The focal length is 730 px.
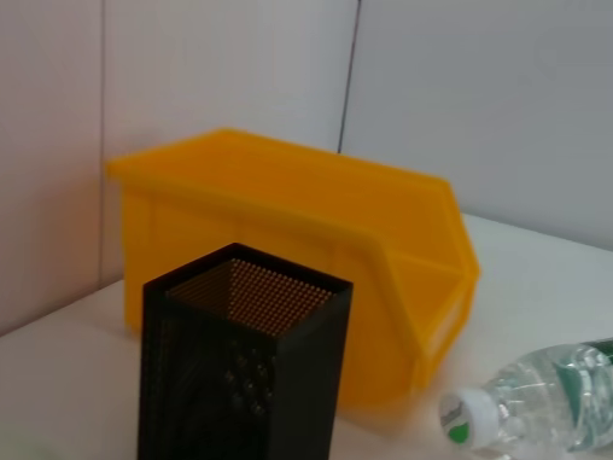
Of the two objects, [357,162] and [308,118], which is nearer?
[357,162]

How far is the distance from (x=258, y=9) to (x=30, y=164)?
262mm

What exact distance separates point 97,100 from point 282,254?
0.598ft

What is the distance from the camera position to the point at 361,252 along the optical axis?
0.384m

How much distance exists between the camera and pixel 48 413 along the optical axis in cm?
40.0

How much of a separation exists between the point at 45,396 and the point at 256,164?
217mm

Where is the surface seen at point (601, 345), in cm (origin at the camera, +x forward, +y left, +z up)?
(42.7, -17.1, -6.7)

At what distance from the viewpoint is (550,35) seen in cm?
73.1

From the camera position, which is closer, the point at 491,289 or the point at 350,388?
the point at 350,388

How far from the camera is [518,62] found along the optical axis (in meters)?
0.749

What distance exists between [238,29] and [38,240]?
246 millimetres

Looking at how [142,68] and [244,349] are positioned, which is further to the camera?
[142,68]

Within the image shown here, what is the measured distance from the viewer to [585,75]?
728 mm

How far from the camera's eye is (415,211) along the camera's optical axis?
1.632 feet

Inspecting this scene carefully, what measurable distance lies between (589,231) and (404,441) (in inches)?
17.38

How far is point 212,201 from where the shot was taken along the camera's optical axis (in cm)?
41.7

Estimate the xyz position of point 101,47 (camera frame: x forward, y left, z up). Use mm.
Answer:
(484, 133, 119)

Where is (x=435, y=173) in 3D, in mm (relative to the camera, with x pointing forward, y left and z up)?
(814, -143, 63)

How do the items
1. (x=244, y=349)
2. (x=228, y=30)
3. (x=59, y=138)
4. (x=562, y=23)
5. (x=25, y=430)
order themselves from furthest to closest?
(x=562, y=23), (x=228, y=30), (x=59, y=138), (x=25, y=430), (x=244, y=349)

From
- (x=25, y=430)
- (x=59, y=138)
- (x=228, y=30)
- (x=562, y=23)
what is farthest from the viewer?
(x=562, y=23)

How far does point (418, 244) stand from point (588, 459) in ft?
0.551

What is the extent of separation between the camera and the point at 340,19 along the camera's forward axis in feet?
2.537

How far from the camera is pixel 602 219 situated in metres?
0.757
